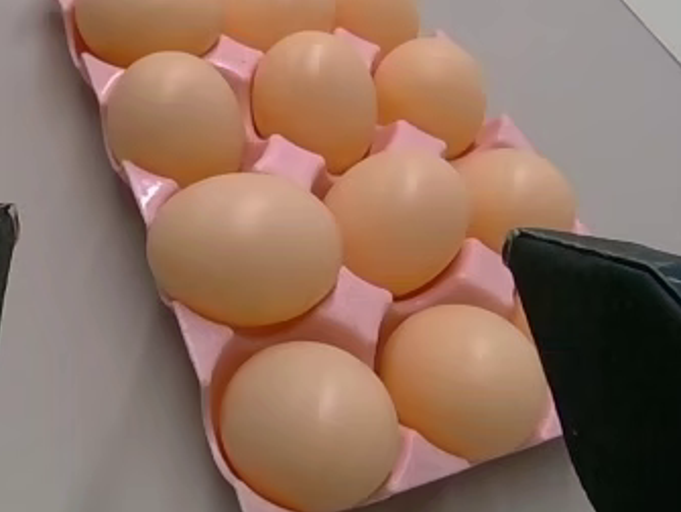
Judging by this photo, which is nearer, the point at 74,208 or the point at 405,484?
the point at 405,484

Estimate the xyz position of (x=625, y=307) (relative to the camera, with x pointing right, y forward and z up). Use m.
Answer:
(0.027, 0.083, -0.005)

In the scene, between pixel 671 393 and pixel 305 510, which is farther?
pixel 305 510

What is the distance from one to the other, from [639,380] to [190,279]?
13.3cm

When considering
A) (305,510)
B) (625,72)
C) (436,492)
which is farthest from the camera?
(625,72)

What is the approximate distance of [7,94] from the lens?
264 millimetres

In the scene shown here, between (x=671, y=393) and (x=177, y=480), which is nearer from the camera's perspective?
(x=671, y=393)

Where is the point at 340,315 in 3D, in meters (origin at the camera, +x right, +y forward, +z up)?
(-0.001, 0.213, -0.015)

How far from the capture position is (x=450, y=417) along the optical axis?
206 mm

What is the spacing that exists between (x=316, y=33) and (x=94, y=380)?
126mm

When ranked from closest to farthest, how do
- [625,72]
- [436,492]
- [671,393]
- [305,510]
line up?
[671,393] → [305,510] → [436,492] → [625,72]

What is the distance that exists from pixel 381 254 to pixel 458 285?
0.085 feet

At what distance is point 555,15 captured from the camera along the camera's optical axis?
397 millimetres

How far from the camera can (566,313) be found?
95mm

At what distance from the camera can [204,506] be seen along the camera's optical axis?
20.4 centimetres

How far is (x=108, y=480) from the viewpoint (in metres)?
0.199

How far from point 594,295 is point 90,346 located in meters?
0.163

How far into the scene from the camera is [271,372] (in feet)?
0.637

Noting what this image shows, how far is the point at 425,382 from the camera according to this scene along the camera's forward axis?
20.7cm

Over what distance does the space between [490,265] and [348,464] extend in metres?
0.082

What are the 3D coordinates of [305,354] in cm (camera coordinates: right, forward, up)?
(-0.9, 19.7, -2.4)

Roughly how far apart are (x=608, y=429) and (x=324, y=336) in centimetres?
12.9

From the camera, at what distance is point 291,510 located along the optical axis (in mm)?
189
